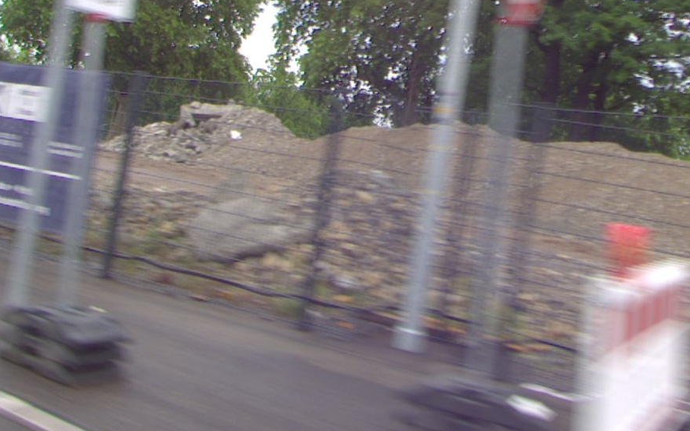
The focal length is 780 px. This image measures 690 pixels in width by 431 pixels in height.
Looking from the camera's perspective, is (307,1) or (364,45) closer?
(364,45)

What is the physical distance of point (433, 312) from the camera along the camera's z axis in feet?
26.6

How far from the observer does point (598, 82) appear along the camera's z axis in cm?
3117

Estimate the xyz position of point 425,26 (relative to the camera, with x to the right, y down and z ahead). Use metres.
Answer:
(4.54, -10.23, 43.09)

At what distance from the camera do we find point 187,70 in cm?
6392

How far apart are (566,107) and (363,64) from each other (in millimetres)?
21770

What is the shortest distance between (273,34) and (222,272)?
4542 centimetres

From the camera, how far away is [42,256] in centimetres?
946

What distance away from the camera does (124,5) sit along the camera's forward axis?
496 centimetres

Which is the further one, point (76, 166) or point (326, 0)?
point (326, 0)

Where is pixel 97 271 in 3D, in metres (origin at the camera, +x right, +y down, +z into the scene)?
(-2.71, 0.58, 8.87)

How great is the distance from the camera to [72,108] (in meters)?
8.62

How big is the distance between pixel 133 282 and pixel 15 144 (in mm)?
2307

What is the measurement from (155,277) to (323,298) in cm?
189

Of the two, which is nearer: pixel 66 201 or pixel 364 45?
pixel 66 201

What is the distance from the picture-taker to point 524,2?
4.23 meters

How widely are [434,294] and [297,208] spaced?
335 cm

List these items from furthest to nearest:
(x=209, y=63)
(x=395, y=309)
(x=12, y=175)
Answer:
1. (x=209, y=63)
2. (x=12, y=175)
3. (x=395, y=309)

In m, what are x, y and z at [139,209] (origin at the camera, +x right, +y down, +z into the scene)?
(-2.90, -0.08, 11.33)

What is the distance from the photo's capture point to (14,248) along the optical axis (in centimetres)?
970

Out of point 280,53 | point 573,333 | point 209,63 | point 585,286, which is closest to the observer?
point 573,333

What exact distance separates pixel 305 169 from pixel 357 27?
688 inches

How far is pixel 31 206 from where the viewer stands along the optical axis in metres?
8.93
